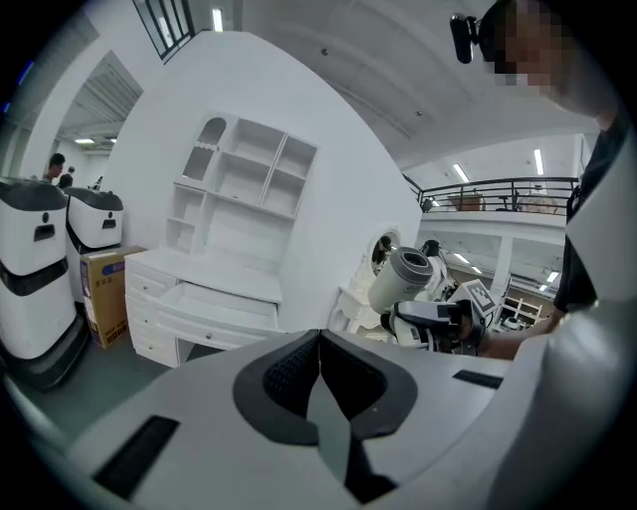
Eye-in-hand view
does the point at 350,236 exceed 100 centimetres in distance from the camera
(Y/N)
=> Y.
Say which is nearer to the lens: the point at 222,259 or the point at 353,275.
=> The point at 222,259.
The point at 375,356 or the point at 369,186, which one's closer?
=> The point at 375,356.
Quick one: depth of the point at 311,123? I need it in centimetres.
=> Approximately 122 centimetres.
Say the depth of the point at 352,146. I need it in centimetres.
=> Approximately 140 centimetres.
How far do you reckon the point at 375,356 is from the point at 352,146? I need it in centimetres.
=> Approximately 184 centimetres.
